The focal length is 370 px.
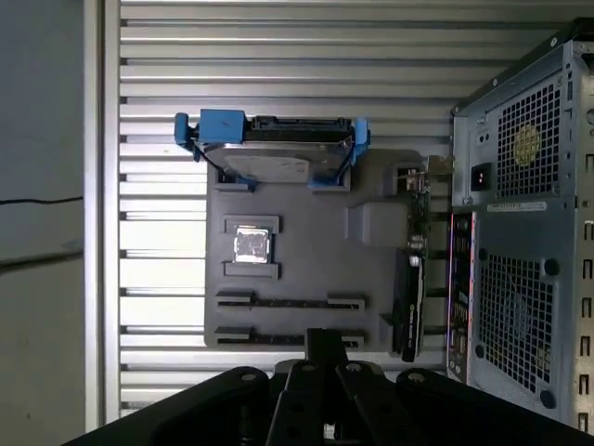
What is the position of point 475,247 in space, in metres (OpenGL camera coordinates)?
(0.155, -0.018, -0.317)

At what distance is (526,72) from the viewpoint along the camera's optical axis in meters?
0.255

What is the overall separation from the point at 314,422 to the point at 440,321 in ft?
1.100

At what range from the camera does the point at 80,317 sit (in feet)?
3.816

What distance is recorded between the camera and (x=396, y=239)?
0.234m

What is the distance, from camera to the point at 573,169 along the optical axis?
8.19 inches

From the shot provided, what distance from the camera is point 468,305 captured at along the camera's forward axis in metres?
0.329

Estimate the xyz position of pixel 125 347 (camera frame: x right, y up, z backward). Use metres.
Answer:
(-0.178, -0.124, -0.377)

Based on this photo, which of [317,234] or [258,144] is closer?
[258,144]

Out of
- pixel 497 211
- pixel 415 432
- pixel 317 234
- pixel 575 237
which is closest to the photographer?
pixel 415 432

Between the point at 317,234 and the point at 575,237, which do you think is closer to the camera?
the point at 575,237

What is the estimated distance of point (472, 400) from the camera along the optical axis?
9.5 cm

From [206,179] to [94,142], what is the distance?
12.1 cm

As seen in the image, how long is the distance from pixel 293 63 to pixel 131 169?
0.652 ft

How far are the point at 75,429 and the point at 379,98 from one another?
1.377m

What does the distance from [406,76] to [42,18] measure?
1307mm

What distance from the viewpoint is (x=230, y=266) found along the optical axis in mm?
360

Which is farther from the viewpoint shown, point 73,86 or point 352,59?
point 73,86

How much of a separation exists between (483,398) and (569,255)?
0.159m

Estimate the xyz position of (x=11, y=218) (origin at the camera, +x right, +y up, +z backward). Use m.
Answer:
(-0.908, 0.027, -1.151)

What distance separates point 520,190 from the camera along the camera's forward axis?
0.280 metres

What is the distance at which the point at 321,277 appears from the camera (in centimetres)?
36.8

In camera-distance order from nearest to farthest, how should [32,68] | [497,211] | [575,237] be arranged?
[575,237]
[497,211]
[32,68]
